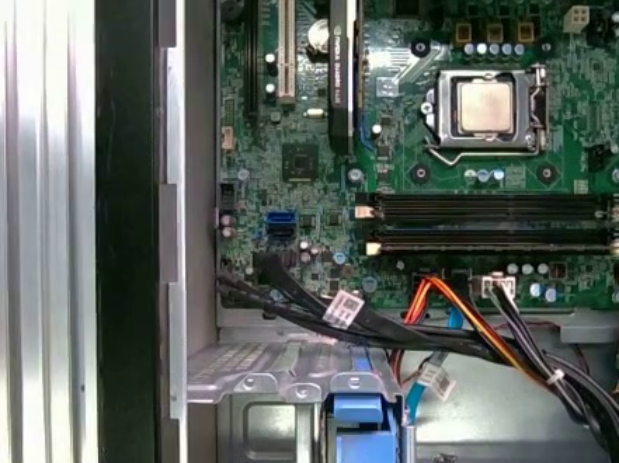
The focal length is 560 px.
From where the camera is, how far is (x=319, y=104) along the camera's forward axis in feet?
1.095

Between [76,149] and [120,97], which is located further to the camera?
[76,149]

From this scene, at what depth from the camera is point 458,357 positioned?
0.338 metres

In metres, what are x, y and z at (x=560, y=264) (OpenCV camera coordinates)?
(0.146, 0.019, 0.315)

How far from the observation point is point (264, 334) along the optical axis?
336 mm

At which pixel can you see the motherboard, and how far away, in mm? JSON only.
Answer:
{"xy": [310, 115], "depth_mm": 332}

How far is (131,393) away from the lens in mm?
173

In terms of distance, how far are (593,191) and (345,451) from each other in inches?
9.06

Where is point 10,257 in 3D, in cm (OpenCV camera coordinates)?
(-18.9, 1.7, 35.9)

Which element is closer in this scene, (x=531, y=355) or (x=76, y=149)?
(x=531, y=355)

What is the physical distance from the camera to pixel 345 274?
1.065 ft

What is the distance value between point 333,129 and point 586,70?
0.171 m

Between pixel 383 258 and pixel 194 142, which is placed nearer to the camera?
pixel 194 142

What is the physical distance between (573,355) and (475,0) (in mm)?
222

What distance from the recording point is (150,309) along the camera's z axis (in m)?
0.175

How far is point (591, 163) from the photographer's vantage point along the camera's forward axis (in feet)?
1.053

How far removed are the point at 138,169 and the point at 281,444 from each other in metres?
0.223

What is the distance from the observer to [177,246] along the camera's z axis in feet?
0.595
